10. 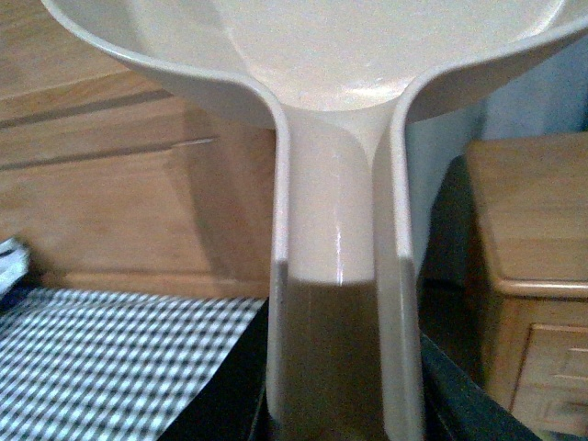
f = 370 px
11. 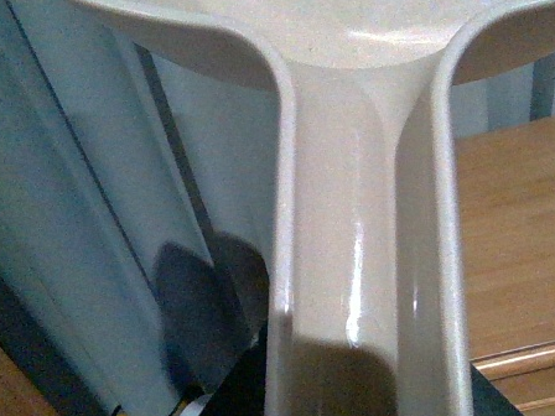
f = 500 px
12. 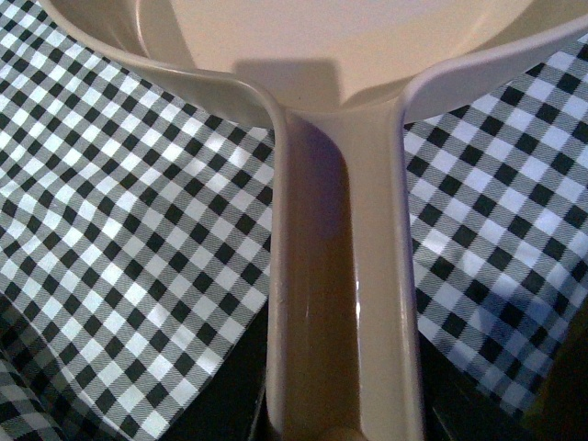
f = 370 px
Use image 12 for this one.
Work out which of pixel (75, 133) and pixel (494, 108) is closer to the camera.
Pixel (494, 108).

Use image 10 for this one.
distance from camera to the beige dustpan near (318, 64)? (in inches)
6.4 in.

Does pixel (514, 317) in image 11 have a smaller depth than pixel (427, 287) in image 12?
No.

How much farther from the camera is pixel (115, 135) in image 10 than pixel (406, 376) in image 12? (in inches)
16.2 in.

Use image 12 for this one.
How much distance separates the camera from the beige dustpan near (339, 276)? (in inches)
3.5 in.

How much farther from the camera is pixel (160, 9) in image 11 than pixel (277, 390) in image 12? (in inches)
0.9 in.

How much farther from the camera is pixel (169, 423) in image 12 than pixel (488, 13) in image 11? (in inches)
4.4 in.

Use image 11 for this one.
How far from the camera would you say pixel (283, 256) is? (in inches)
2.9 in.

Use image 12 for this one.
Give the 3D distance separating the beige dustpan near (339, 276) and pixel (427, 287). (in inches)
4.5 in.

